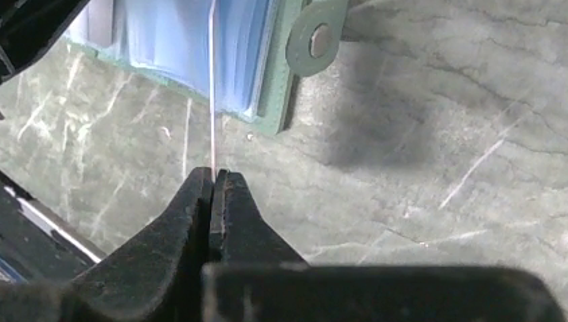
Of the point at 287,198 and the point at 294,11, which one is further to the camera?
the point at 287,198

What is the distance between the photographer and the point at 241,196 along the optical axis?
0.398 feet

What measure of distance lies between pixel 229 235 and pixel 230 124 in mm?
143

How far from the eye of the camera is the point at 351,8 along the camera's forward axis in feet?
0.63

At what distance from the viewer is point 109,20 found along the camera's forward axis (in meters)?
0.25

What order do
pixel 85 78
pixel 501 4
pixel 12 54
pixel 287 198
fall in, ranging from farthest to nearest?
pixel 85 78, pixel 287 198, pixel 12 54, pixel 501 4

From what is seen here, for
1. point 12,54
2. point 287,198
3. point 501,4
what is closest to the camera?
point 501,4

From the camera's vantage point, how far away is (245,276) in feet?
0.11

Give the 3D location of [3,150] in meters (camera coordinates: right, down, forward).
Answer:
(-0.170, -0.006, 0.342)

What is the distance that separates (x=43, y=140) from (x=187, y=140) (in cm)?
10.9

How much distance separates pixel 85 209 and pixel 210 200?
21.4 cm

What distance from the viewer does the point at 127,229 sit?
297 millimetres

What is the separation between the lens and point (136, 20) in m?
0.23

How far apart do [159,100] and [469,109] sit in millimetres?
134

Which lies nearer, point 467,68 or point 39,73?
point 467,68

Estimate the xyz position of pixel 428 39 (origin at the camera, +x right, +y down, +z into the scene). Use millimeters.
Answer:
(45, -38, 183)

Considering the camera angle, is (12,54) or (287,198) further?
(287,198)

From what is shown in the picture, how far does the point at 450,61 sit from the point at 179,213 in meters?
0.11

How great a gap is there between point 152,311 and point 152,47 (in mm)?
199

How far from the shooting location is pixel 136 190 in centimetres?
28.4

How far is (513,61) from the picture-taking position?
17.2cm

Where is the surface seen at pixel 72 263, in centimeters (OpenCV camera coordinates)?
(-12.3, 5.9, 33.5)

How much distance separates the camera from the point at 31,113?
0.31 metres
